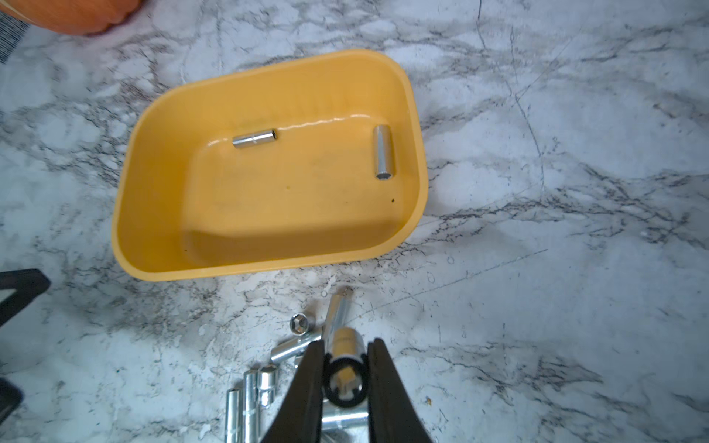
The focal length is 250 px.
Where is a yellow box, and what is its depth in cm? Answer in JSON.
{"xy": [222, 209], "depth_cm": 25.8}
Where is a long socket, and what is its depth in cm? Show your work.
Position in the image: (294, 346)
Endpoints: (270, 358), (322, 333)
Apparent size = √((322 - 270)² + (358 - 333)²) = 58 px
Real size ≈ 4.6 cm
Distance from the camera = focal length × real size / apparent size = 250 × 4.6 / 58 = 19.8 cm
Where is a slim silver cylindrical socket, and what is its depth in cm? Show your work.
Position in the image: (382, 143)
Endpoints: (381, 124), (385, 180)
Apparent size = √((385 - 381)² + (180 - 124)²) = 56 px
Real size ≈ 5.0 cm
Distance from the camera = focal length × real size / apparent size = 250 × 5.0 / 56 = 22.3 cm
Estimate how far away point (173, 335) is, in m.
0.230
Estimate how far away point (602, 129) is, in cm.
22.6
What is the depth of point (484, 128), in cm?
24.0
